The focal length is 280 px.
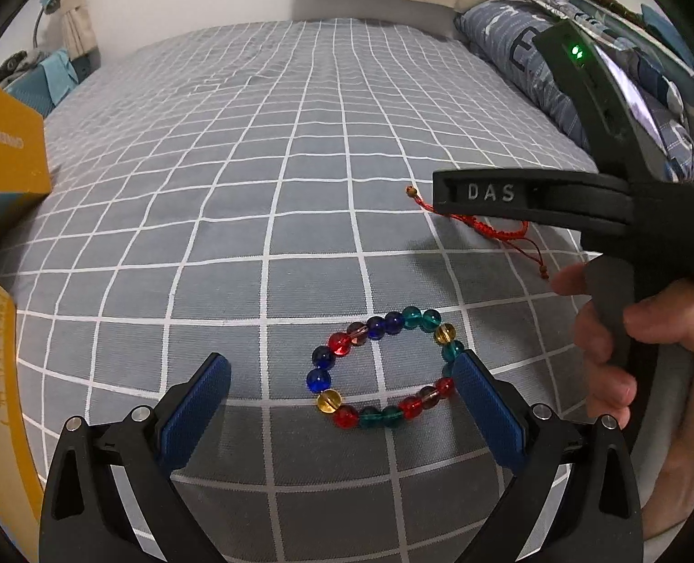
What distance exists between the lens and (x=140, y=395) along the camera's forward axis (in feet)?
0.314

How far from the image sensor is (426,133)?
26.6 cm

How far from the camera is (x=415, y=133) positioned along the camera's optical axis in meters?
0.262

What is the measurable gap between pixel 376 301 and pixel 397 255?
0.110 ft

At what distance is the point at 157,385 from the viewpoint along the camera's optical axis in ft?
0.329

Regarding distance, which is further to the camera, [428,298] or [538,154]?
[538,154]

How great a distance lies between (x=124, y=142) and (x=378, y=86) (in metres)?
0.388

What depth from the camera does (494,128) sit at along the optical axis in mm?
320

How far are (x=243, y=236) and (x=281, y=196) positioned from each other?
0.138ft

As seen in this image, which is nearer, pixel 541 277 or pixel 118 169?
pixel 541 277

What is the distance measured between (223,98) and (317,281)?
0.350m

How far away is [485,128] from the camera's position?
0.314 metres

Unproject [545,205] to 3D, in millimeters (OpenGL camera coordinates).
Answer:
(68, 26, -76)

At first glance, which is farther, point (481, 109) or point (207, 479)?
point (481, 109)

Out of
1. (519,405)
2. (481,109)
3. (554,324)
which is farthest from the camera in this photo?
(481,109)

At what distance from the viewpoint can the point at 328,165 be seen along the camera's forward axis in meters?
0.204

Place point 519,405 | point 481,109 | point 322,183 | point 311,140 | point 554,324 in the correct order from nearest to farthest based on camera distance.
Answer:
point 519,405
point 554,324
point 322,183
point 311,140
point 481,109

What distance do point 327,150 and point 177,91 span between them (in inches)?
15.55

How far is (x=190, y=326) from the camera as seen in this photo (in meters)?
0.119

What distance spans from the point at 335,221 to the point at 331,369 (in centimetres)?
9.0

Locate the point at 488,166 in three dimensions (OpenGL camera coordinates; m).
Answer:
(0.140, 0.113, -0.234)

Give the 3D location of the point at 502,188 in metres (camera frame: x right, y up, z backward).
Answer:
(0.062, 0.037, -0.094)

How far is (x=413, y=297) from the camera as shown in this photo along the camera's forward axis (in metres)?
0.140
